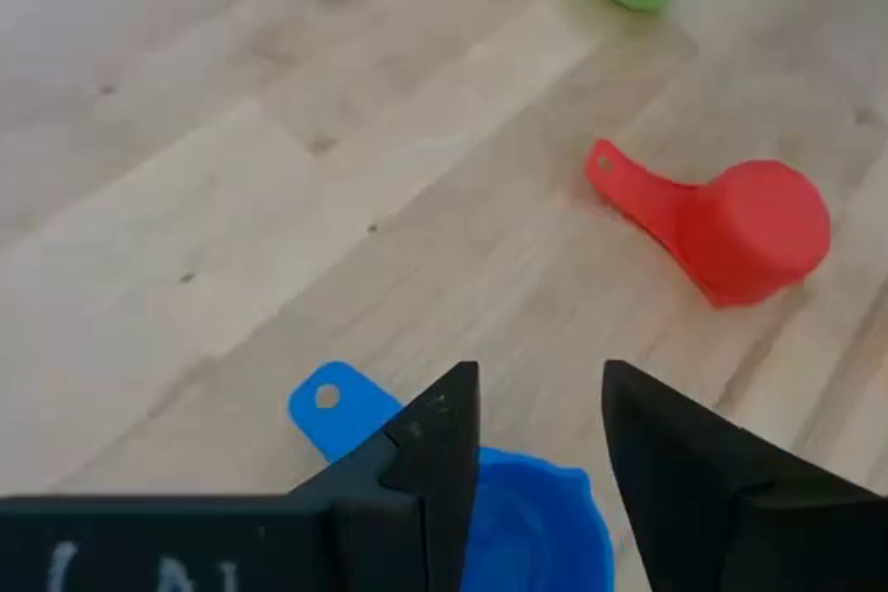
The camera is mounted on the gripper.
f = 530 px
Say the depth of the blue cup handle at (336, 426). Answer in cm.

19.8 cm.

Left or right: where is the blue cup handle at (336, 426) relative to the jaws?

Left.

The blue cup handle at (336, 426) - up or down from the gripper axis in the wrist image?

Down.

